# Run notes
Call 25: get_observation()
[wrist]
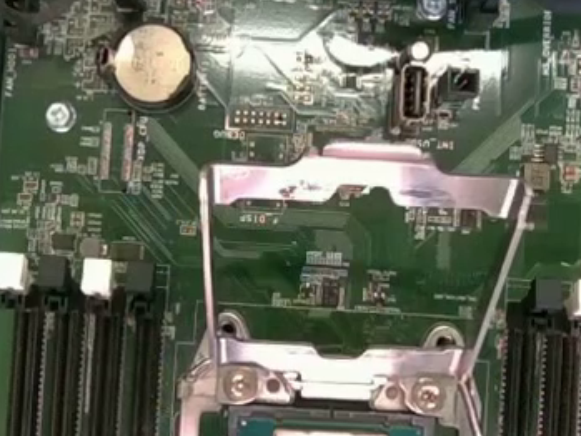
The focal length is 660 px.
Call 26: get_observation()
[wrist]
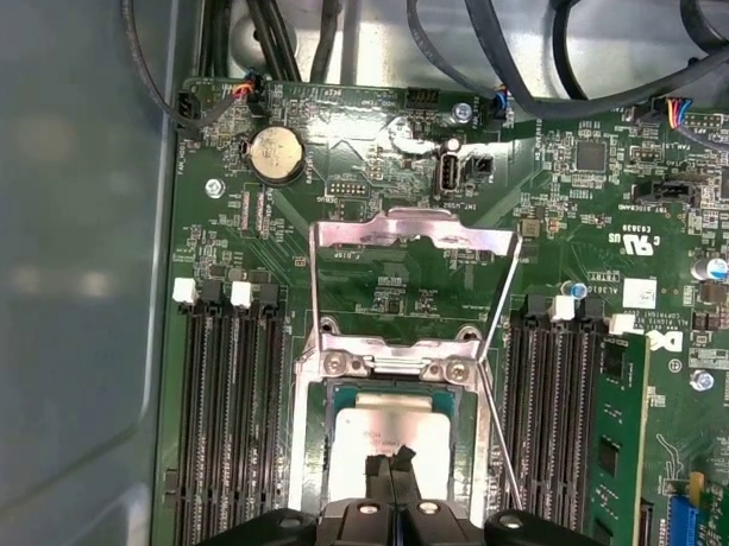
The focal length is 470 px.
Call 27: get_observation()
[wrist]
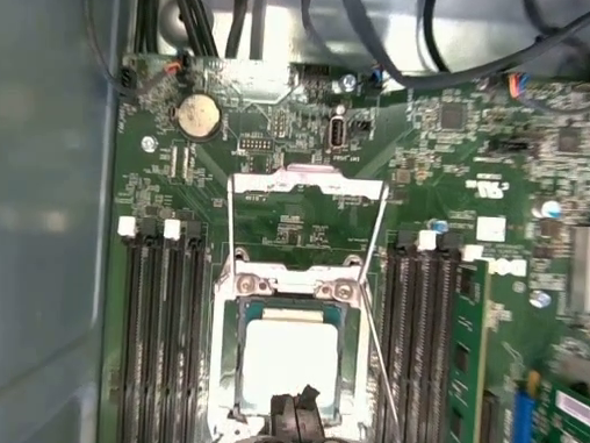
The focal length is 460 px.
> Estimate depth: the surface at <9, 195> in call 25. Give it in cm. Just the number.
17.0
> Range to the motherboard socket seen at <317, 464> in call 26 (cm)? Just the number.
18.0
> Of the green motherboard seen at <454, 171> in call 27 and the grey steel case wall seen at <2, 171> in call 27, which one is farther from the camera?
green motherboard
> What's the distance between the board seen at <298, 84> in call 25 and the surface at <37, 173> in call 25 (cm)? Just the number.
7.2
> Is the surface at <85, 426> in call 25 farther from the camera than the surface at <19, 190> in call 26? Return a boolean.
True
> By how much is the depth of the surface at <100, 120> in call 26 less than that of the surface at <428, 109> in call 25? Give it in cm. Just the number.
2.4
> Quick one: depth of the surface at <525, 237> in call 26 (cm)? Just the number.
18.6
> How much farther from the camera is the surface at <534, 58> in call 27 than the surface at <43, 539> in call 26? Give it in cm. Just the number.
12.2
